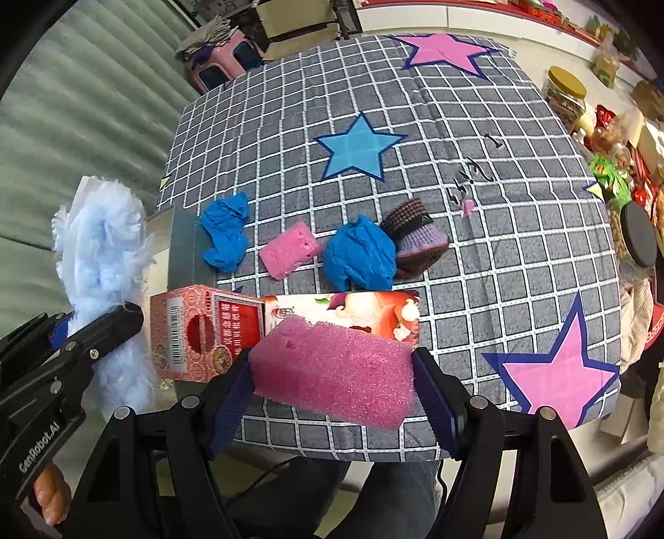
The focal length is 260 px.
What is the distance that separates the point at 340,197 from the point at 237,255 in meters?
0.156

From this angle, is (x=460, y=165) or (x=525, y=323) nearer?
(x=525, y=323)

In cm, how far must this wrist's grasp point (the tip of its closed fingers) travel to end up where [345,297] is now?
10.9

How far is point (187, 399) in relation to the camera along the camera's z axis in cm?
7.3

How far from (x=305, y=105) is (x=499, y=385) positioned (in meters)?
0.506

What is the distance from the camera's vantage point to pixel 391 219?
0.841ft

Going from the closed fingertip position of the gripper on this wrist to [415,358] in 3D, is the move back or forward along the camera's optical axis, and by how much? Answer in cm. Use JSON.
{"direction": "back", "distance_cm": 2.2}

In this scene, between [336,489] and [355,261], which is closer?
[355,261]

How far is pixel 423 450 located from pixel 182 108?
5.235 feet

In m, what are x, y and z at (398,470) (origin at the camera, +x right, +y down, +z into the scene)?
(0.107, 0.316, 0.337)

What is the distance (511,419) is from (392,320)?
155 mm

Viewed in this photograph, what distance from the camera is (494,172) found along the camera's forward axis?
0.268 metres

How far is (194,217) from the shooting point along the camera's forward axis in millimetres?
319

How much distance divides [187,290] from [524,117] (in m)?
0.504

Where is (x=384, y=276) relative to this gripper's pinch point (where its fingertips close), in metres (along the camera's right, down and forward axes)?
(0.046, -0.043, 0.111)

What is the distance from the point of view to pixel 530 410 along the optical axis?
20.8 cm

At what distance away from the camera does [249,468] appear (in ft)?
2.345

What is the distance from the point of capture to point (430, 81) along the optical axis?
310 mm

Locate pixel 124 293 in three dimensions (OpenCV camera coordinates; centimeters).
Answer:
(-10.8, 0.5, 9.9)

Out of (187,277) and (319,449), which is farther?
(187,277)

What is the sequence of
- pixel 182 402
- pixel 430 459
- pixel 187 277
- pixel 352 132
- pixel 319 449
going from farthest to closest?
pixel 352 132 > pixel 187 277 > pixel 319 449 > pixel 430 459 > pixel 182 402

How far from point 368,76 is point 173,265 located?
43.9 cm

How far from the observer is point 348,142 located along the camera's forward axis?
1.093 ft

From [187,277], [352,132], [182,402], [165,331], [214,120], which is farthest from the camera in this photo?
[214,120]

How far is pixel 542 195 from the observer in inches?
9.53

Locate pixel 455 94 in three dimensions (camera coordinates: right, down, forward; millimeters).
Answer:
(196, -305, 296)

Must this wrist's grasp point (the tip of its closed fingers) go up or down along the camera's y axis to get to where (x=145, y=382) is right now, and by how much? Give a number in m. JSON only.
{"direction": "down", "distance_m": 0.020}
